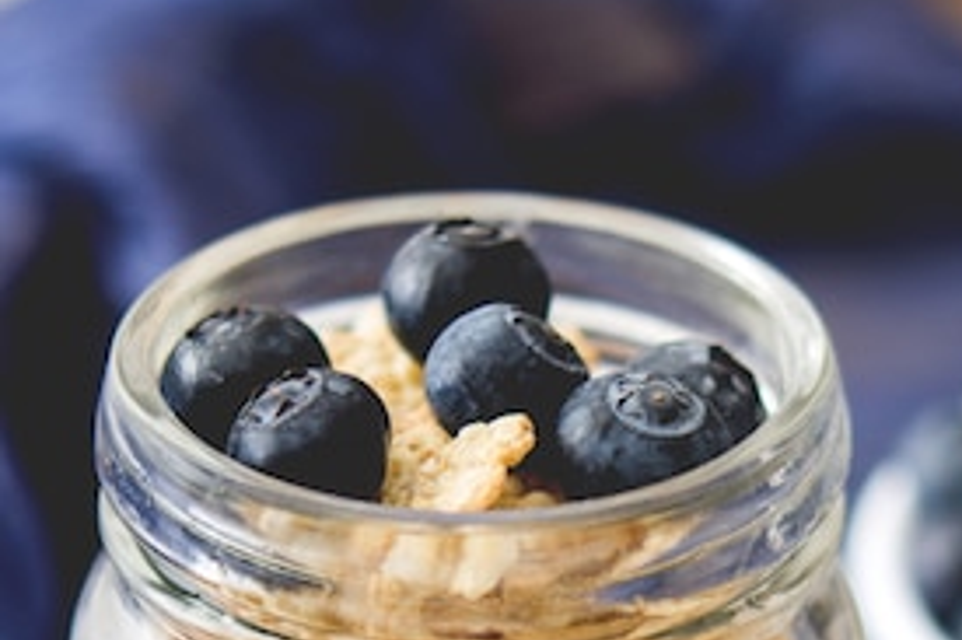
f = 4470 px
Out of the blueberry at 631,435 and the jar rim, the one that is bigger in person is the jar rim.
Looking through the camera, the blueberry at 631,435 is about 41 cm away.
